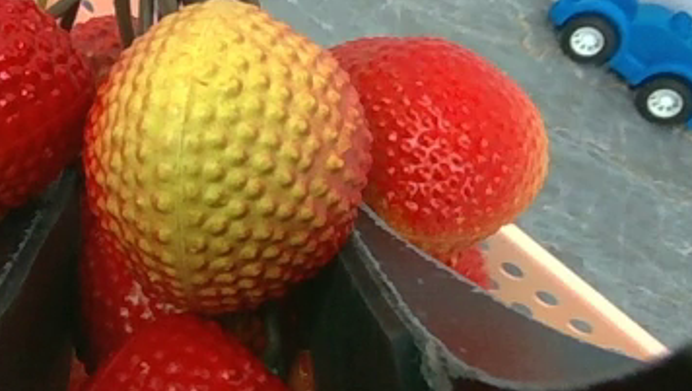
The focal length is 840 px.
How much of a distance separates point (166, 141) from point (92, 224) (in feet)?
0.087

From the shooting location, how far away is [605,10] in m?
0.440

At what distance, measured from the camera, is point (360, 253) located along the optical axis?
10.5 cm

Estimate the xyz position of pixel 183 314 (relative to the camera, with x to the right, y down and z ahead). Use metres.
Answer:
(-0.020, 0.015, 0.104)

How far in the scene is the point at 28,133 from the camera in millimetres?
104

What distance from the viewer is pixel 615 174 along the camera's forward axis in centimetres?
43.9

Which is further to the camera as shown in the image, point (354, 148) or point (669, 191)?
point (669, 191)

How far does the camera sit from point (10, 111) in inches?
3.98

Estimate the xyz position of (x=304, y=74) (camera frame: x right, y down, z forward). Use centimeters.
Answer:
(-0.5, -1.4, 9.8)

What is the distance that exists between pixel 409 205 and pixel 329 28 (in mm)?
294

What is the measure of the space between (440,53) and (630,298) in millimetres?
304

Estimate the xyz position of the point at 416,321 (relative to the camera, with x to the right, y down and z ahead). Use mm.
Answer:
(6, 12, 86)

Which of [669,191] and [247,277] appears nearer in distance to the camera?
[247,277]

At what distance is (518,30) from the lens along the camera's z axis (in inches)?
17.77

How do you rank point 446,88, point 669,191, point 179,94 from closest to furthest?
point 179,94
point 446,88
point 669,191

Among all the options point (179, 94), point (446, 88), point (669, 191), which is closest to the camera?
point (179, 94)

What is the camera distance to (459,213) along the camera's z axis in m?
0.130

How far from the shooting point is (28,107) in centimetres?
10.3

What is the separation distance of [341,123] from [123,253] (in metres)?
0.031

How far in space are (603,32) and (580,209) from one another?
0.092m

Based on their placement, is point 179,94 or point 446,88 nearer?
point 179,94

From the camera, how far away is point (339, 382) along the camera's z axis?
0.096 m
